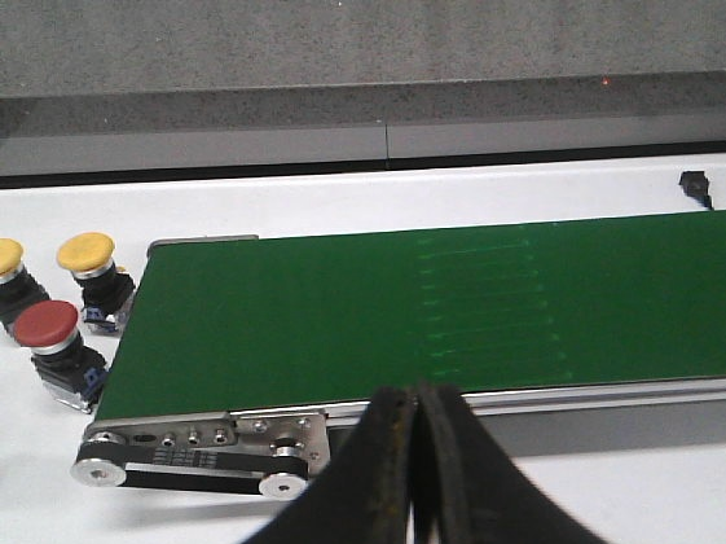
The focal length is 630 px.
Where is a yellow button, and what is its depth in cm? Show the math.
Position in the image: (87, 251)
Opposite edges: (58, 251), (111, 251)
Size in pixels = 111 - 58 = 53 px
True size ≈ 3.6 cm
Distance from the camera = focal length × true size / size in pixels = 630 × 3.6 / 53 = 42.8 cm
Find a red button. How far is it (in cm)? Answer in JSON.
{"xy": [47, 323], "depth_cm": 40.0}
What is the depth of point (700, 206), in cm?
59.3
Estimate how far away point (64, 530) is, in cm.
38.1
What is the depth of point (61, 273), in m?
0.54
